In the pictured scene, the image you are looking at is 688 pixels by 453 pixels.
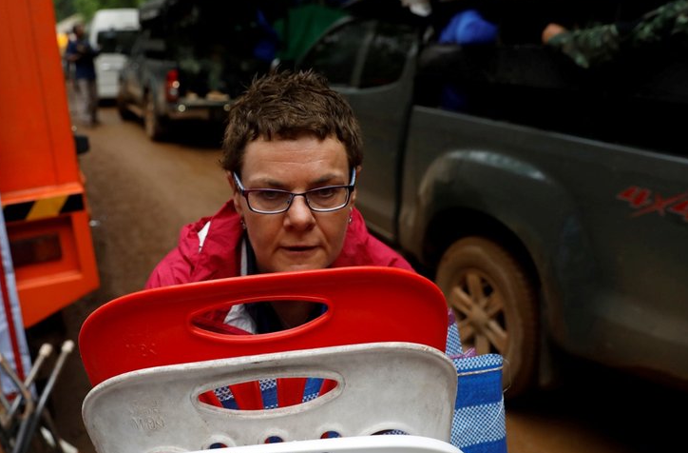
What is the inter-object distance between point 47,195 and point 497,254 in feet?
7.32

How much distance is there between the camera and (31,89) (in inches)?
109

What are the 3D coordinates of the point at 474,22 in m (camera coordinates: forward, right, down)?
(3.53, 0.70, -1.10)

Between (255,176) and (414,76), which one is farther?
(414,76)

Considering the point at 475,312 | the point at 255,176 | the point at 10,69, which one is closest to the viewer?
the point at 255,176

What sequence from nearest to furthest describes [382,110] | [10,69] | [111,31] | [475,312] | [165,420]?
[165,420] → [10,69] → [475,312] → [382,110] → [111,31]

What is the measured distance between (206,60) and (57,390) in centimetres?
848

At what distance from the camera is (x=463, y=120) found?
359 centimetres

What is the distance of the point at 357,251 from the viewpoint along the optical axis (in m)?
1.61

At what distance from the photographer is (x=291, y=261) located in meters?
1.46

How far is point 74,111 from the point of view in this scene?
1510 cm

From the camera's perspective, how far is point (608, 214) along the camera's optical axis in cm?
272

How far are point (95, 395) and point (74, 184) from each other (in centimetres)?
236

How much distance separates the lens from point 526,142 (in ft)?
10.3

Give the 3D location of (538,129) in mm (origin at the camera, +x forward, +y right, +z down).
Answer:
(3142, 923, -460)

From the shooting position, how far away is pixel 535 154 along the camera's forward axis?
3.08 m

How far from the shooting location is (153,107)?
1110 cm

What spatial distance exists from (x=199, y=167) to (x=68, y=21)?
26.7 metres

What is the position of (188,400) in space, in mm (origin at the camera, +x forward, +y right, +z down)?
(879, -217, 242)

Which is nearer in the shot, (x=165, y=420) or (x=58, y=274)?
(x=165, y=420)

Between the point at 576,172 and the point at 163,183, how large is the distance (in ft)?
21.3

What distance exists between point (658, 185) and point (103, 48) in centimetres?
1524

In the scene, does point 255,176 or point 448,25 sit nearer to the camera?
point 255,176
